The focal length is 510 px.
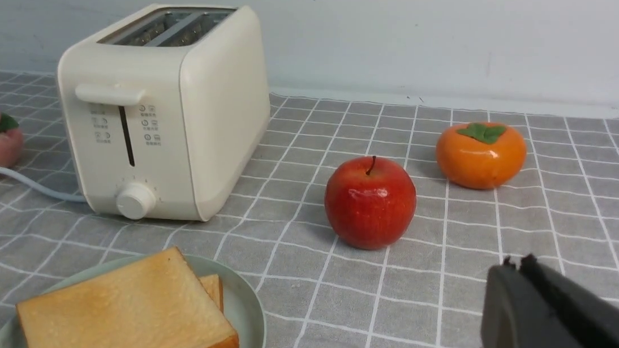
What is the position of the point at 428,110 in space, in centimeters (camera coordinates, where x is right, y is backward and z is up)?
(16.8, -72.1, 8.9)

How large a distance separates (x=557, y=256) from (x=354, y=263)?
17.3cm

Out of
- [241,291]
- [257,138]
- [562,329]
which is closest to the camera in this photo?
[562,329]

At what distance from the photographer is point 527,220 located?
48.5 cm

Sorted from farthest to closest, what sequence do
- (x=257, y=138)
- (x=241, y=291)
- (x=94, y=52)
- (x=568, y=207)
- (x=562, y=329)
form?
(x=257, y=138) > (x=568, y=207) > (x=94, y=52) > (x=241, y=291) > (x=562, y=329)

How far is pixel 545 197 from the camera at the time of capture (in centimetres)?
51.9

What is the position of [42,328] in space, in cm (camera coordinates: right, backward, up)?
(-17.5, -34.0, -10.1)

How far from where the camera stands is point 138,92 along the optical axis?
0.40 metres

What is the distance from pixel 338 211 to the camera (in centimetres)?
43.1

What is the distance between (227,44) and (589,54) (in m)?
0.48

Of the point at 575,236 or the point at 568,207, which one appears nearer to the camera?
the point at 575,236

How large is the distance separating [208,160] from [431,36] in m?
0.41

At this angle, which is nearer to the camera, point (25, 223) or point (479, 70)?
point (25, 223)

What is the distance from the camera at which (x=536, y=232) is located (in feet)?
1.54

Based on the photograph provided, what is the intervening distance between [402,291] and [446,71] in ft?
1.38

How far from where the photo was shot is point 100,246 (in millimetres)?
466

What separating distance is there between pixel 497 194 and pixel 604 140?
0.20 meters

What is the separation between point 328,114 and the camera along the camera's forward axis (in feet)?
2.36

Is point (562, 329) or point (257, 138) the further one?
point (257, 138)

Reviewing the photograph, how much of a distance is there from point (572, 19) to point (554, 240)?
0.34m

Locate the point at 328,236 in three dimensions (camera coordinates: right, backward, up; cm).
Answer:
(1.7, -47.1, -5.7)

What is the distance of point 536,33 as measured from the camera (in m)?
0.67

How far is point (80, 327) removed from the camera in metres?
0.34
